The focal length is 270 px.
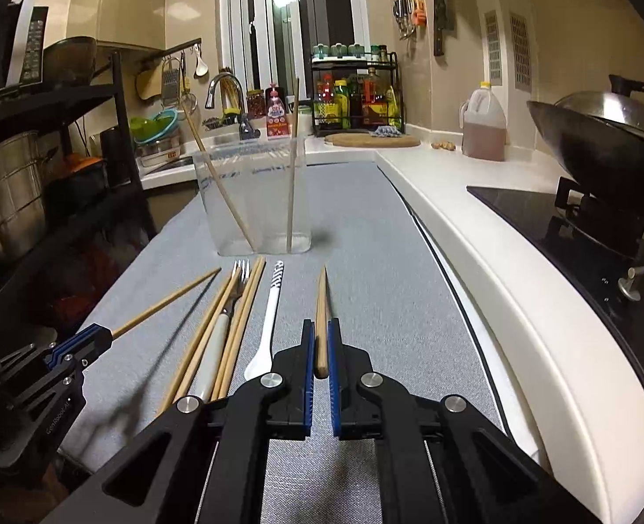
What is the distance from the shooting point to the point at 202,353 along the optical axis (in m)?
0.221

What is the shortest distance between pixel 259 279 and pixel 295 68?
1.304 meters

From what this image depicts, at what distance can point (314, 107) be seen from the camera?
42.49 inches

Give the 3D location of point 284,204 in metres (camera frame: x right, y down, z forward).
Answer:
(-0.049, -0.074, 0.344)

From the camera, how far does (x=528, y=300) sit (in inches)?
6.75

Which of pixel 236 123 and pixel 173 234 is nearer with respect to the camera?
pixel 173 234

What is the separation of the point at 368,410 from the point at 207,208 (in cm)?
34.6

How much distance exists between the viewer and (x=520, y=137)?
2.114 ft

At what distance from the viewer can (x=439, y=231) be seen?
322 mm

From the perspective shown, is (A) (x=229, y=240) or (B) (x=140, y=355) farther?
(A) (x=229, y=240)

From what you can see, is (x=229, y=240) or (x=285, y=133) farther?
(x=285, y=133)

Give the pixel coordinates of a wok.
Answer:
(593, 151)

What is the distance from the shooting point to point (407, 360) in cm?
20.8

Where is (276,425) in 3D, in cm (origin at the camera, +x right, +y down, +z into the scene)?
(-1.3, 4.6, 6.5)

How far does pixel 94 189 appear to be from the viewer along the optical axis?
1.986ft

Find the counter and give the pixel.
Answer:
(487,221)

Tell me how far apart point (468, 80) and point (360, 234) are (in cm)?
78.7

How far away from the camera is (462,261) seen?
0.262 meters

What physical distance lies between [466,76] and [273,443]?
1.063 metres
